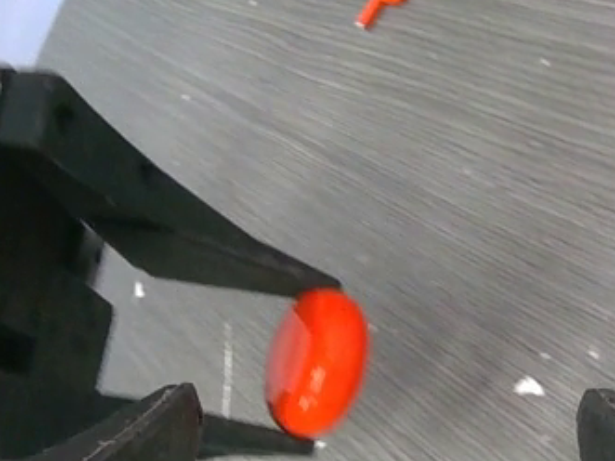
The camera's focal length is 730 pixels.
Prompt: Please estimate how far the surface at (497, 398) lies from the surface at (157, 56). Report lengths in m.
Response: 0.369 metres

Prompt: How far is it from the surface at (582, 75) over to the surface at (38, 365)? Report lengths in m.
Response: 0.216 metres

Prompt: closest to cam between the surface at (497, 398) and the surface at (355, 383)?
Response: The surface at (355, 383)

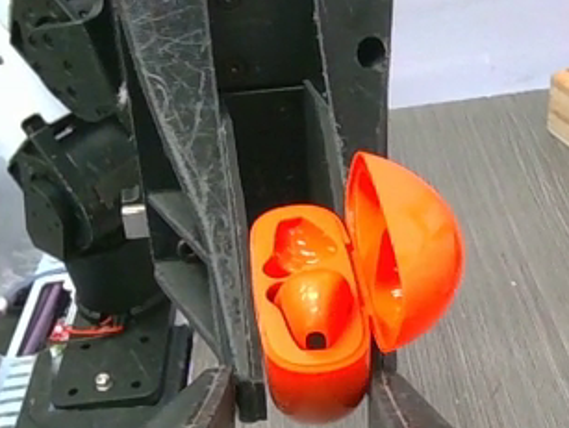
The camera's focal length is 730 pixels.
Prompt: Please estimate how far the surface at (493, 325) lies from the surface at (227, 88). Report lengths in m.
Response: 0.307 metres

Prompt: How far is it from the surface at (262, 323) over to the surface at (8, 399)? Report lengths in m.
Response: 0.377 metres

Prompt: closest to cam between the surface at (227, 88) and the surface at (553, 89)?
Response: The surface at (227, 88)

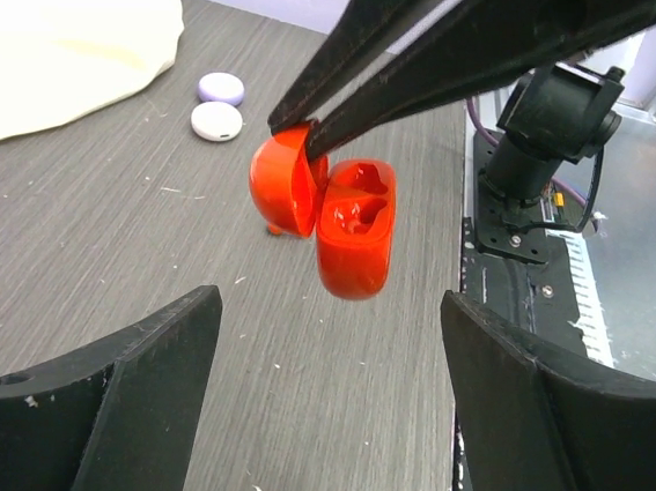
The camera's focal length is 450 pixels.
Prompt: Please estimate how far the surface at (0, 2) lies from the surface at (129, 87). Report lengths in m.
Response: 0.130 metres

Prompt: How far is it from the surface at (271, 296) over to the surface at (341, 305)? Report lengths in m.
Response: 0.055 metres

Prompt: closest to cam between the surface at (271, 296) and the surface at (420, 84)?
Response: The surface at (420, 84)

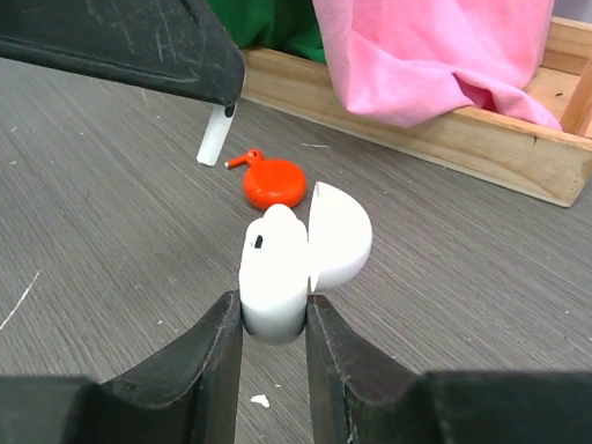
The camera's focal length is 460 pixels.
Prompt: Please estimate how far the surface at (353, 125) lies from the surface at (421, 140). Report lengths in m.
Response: 0.064 metres

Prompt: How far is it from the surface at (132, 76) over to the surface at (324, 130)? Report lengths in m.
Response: 0.327 metres

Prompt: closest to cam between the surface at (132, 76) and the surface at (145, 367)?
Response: The surface at (145, 367)

